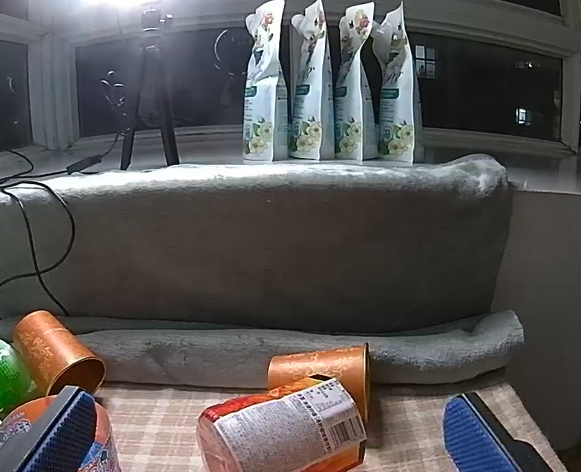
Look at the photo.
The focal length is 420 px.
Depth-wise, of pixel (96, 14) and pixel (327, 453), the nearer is pixel (327, 453).
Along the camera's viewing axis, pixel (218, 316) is 0.437 metres out.
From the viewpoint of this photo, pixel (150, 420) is 0.348 metres away.
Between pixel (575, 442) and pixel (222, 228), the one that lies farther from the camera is pixel (575, 442).
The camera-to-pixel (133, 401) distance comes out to 0.371 metres.
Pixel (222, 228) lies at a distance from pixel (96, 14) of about 0.985 metres.
